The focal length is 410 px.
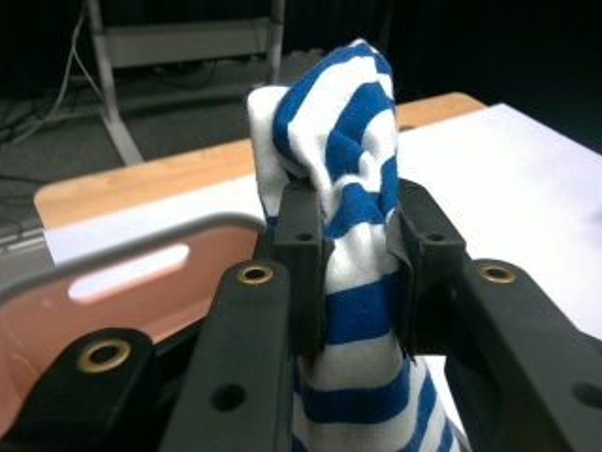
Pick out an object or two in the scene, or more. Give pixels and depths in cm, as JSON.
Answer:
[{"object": "pink basket", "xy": [64, 311], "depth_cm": 27.8}]

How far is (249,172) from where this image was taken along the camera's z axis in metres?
0.542

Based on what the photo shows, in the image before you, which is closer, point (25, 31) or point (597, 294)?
point (597, 294)

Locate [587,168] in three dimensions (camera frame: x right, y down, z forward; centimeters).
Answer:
(46.4, -9.3, 63.3)

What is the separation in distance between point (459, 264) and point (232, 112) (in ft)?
6.634

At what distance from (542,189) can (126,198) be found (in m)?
0.560

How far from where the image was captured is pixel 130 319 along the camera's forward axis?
313 millimetres

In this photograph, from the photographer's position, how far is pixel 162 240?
0.969 ft

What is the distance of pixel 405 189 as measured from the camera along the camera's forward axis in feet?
0.357

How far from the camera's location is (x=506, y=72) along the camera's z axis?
3.914 ft

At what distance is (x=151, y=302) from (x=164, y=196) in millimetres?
198

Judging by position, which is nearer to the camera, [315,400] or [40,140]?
[315,400]

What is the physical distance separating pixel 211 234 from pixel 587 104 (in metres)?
1.092

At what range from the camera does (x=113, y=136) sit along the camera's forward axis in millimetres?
1680

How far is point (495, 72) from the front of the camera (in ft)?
4.033

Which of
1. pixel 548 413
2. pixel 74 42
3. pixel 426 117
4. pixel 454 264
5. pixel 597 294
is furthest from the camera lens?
pixel 74 42

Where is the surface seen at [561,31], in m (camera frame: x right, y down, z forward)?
(0.683, -0.511, 1.028)

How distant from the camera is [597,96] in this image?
970mm
